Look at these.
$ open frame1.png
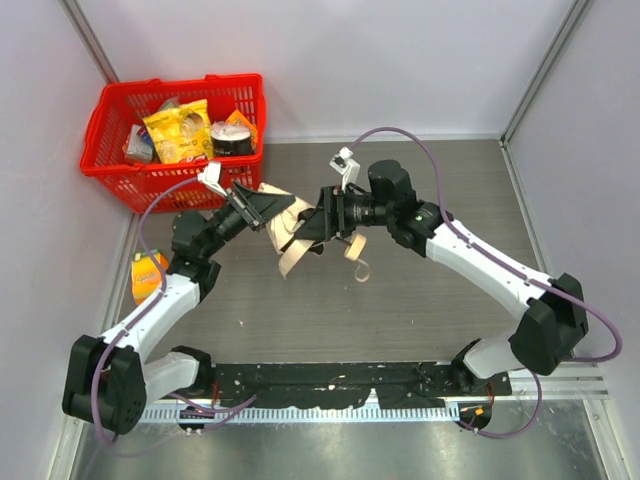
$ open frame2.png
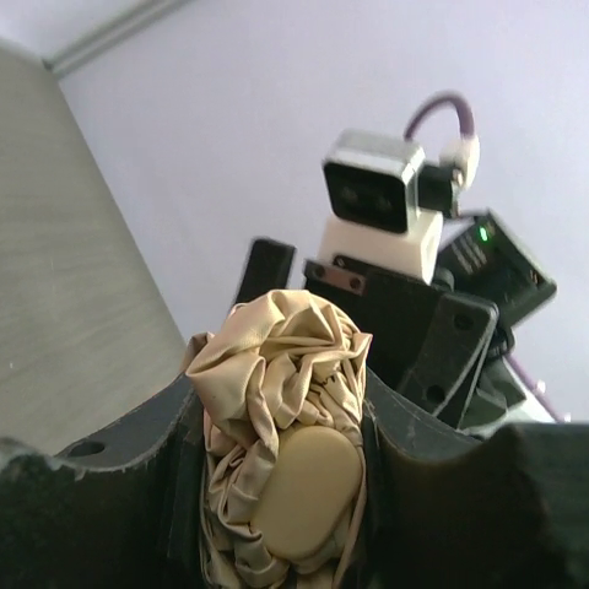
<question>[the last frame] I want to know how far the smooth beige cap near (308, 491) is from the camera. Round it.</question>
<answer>9 centimeters</answer>
